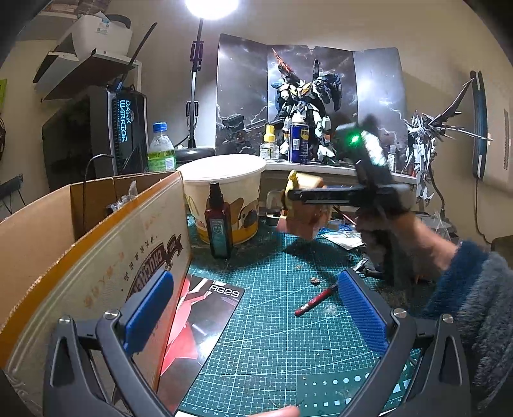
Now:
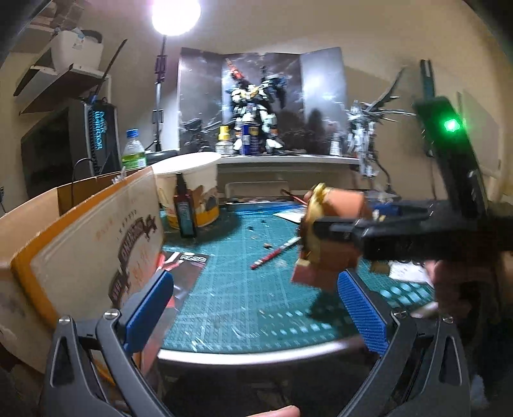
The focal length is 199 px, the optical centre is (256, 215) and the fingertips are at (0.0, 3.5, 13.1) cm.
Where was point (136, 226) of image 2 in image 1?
[155, 255]
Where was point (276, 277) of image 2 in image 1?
[323, 328]
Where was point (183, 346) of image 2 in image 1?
[205, 412]
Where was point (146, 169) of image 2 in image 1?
[173, 175]
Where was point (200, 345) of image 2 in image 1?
[226, 415]
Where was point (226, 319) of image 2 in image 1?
[259, 384]
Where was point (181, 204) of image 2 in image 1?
[214, 221]
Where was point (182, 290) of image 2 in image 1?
[208, 336]
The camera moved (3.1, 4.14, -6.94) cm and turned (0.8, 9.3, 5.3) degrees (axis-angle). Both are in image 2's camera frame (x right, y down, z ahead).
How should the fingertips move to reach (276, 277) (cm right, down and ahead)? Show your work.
In image 1: (323, 328)
Lens distortion: too large to triangulate
Estimated depth ≈ 27.6 cm
Right of the camera ≈ 2.9 cm
Down from the camera ≈ 8.9 cm
From the fingertips = (right, down, depth) − fingertips = (2.9, 8.9, 27.6) − (0.0, 3.5, 13.1) = (2.9, 5.4, 14.5) cm
Between the fingers? no
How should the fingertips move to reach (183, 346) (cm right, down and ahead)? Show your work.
In image 1: (205, 412)
Lens distortion: too large to triangulate
Estimated depth ≈ 16.5 cm
Right of the camera ≈ -7.6 cm
Down from the camera ≈ 13.7 cm
From the fingertips = (right, down, depth) − fingertips = (-7.6, 13.7, 16.5) − (0.0, 3.5, 13.1) = (-7.6, 10.2, 3.4) cm
Between the fingers? no
